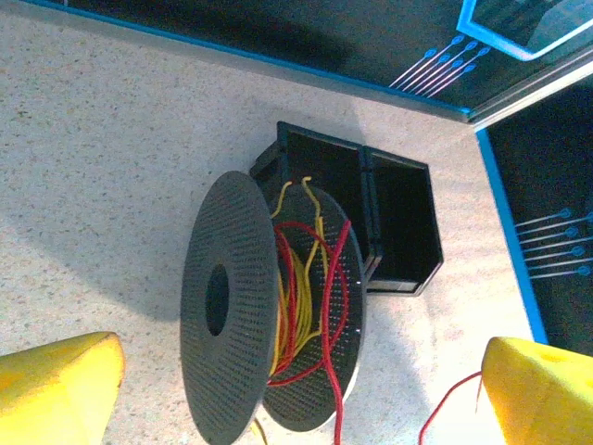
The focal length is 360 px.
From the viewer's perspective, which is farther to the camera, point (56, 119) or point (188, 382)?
point (56, 119)

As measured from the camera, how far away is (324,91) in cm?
55.3

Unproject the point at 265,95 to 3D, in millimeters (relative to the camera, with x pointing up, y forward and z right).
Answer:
(171, 488, -42)

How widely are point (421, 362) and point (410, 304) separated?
0.268 ft

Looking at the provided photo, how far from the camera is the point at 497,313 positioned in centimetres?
63.4

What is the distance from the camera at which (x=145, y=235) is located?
0.359 metres

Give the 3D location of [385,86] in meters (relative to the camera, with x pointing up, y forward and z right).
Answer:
(0.246, 0.653, 0.163)

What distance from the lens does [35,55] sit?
351mm

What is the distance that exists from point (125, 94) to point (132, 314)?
233mm

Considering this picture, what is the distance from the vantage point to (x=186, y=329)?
0.330 metres

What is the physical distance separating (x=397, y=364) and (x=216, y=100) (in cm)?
41.8

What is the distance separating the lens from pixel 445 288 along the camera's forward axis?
577 millimetres

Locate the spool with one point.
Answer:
(222, 315)

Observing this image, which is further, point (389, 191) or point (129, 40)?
point (389, 191)

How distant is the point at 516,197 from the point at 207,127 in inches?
26.12

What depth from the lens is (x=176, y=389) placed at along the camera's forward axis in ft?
1.106

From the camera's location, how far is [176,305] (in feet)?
1.170

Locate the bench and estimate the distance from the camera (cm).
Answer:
(93,139), 35.8 cm

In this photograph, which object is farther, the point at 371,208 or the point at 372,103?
the point at 372,103
